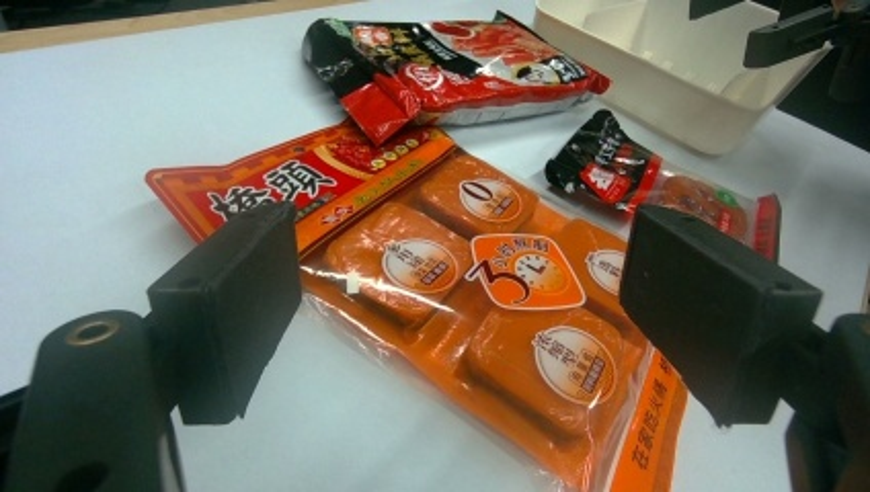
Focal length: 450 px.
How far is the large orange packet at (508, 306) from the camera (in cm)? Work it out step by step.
Real size: about 19.8 cm
Opposite edges: (348, 188), (677, 430)
Size in pixels = sqrt((677 - 348)^2 + (430 - 188)^2) = 408 px
Depth = focal length * real size / size in pixels = 450 * 19.8 / 408 = 21.8 cm
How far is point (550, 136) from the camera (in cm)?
35.6
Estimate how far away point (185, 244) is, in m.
0.215
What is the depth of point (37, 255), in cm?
19.6
